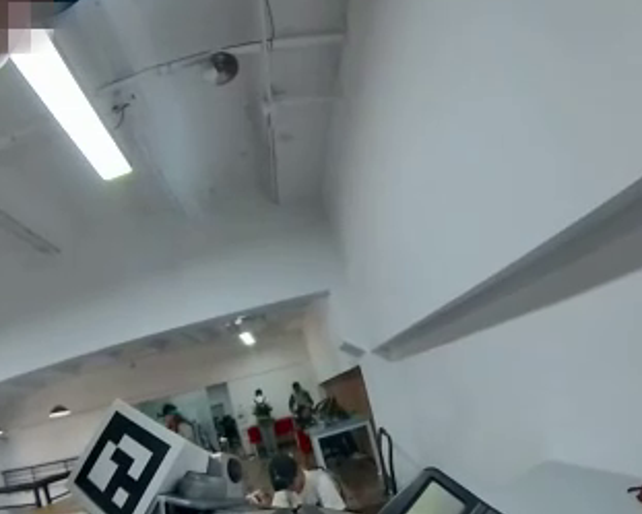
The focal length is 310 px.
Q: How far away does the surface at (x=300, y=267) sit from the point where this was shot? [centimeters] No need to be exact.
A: approx. 246 cm
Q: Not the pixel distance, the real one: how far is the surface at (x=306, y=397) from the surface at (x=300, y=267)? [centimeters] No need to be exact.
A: approx. 228 cm
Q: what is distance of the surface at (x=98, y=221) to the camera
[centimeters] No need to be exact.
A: approx. 235 cm
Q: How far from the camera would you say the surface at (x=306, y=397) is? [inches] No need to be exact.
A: approx. 153 in
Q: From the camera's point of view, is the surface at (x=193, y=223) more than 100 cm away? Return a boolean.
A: true
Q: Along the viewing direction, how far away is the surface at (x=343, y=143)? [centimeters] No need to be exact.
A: approx. 192 cm
